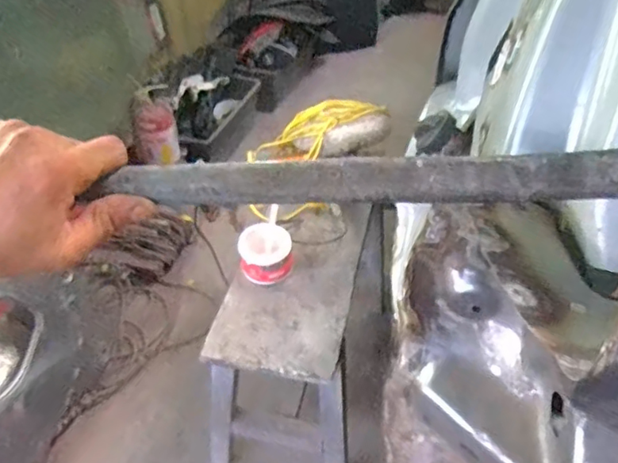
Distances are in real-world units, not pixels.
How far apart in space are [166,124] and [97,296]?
679 mm

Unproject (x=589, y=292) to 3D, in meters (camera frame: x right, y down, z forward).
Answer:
(0.175, 0.038, 0.347)

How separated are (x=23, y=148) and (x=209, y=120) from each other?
2.144m

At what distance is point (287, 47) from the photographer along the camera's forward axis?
2.723 meters

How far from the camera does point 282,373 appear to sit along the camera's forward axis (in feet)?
3.298

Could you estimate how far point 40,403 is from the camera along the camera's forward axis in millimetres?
1491

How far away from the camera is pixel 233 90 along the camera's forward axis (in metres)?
2.509

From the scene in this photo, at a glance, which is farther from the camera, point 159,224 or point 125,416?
point 159,224

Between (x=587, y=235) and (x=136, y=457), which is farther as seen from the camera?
(x=136, y=457)

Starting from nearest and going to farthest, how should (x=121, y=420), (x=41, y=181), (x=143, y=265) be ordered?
1. (x=41, y=181)
2. (x=121, y=420)
3. (x=143, y=265)

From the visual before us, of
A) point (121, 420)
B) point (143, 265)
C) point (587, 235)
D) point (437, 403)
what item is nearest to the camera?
point (587, 235)

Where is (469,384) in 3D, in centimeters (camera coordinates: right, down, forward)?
(14.5, 13.9, 50.8)

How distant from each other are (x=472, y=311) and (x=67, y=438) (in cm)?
140.9

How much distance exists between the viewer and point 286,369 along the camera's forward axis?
1011 mm

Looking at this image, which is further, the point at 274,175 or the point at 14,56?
the point at 14,56

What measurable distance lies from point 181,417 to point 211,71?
1602mm

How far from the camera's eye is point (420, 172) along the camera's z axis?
35.9 cm

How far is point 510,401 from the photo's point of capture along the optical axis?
0.486 metres

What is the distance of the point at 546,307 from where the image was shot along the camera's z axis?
0.330 m

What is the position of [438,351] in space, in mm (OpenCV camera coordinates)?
(121, 113, 527)

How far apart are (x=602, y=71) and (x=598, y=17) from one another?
0.040 metres

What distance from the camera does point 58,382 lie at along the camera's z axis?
1.531m

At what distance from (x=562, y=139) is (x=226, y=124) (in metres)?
2.221
